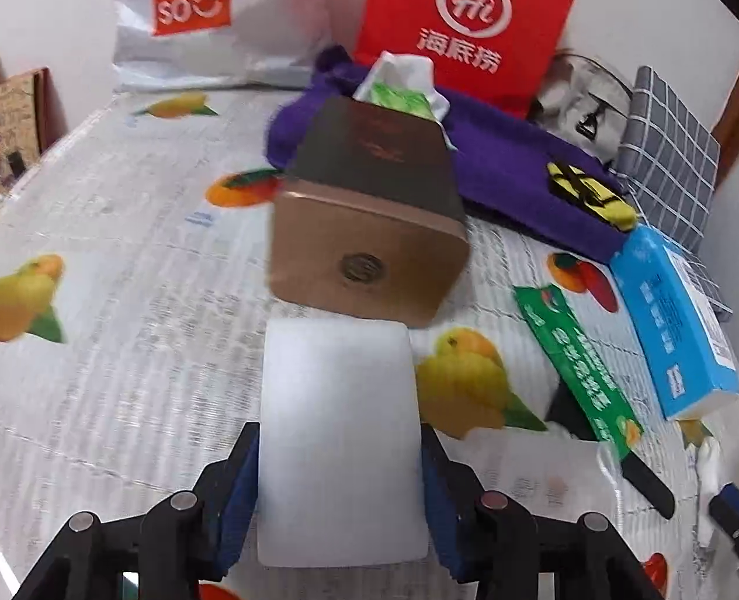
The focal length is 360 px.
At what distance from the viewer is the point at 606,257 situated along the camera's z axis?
0.278 meters

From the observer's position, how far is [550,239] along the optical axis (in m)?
0.274

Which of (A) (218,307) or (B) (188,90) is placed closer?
(A) (218,307)

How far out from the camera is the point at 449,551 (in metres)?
0.065

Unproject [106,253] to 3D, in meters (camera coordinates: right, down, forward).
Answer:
(-0.144, -0.030, 0.159)

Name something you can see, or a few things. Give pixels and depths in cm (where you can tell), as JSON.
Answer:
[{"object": "brown box", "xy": [372, 226], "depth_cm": 13.4}, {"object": "fruit-print tablecloth", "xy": [81, 402], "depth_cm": 11.0}, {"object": "white soft pack", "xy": [340, 443], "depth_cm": 10.3}, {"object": "red paper bag", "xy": [467, 17]}, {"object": "purple towel", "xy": [512, 167]}, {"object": "yellow-black sock", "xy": [588, 191], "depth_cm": 30.9}]

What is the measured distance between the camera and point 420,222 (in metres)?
0.132

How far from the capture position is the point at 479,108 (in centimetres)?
37.5

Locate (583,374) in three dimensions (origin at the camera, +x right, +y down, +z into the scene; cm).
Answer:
(13.2, 4.1, 18.9)

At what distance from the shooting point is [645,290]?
0.774ft

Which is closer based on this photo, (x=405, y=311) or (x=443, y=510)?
(x=443, y=510)

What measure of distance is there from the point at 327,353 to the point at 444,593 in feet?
0.348

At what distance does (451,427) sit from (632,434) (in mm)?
136

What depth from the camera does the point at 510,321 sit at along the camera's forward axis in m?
0.202

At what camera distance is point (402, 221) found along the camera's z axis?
0.431 ft

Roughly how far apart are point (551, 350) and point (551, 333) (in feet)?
0.041

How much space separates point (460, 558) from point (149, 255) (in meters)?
0.191

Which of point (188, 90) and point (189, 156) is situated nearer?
point (189, 156)
